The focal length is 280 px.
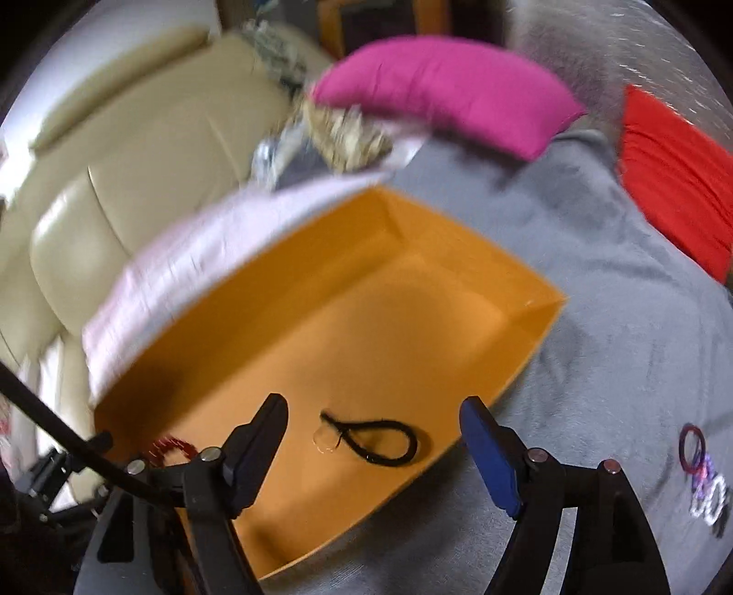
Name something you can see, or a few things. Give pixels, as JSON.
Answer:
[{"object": "ring", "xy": [376, 440]}]

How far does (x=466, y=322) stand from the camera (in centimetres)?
23.8

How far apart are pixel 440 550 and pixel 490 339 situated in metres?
0.189

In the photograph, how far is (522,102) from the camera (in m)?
0.227

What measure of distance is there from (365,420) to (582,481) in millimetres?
170

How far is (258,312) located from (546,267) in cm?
31.2

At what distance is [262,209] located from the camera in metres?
0.417

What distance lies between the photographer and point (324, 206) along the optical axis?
0.397 meters

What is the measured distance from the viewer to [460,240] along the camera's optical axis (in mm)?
226

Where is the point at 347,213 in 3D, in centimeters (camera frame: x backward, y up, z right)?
(-26.9, 10.8, -2.3)

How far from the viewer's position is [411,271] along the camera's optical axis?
276mm

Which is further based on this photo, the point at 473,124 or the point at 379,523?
the point at 473,124

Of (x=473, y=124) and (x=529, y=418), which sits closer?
(x=529, y=418)

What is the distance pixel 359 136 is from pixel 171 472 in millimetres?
504

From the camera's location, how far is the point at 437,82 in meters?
0.252

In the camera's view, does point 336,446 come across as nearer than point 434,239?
Yes

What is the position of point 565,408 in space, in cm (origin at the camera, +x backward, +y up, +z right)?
(-18.4, -7.1, 15.8)

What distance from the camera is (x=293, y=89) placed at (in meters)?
0.483
